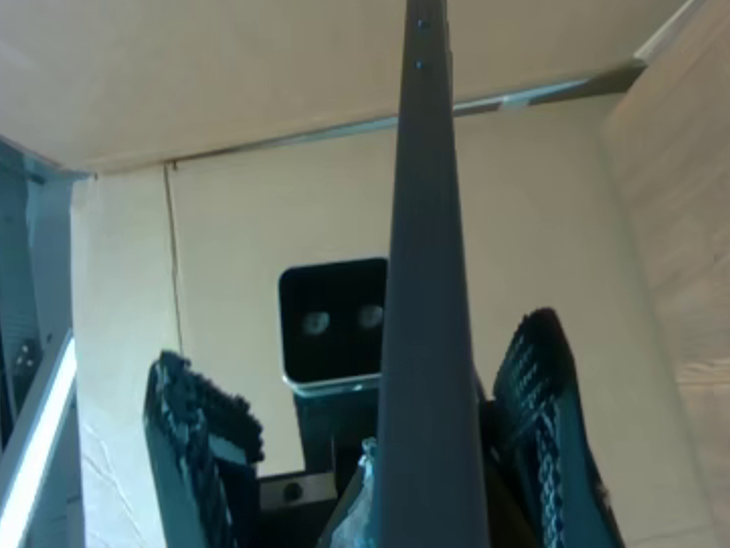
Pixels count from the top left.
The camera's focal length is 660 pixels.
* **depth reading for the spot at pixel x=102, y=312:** 0.922 meters
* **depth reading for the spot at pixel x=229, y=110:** 0.779 meters
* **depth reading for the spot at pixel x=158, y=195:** 0.937 meters
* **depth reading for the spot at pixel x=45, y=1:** 0.501 meters
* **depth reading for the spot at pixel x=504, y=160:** 0.935 meters
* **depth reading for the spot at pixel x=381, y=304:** 0.225 meters
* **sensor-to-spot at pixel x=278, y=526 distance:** 0.192 meters
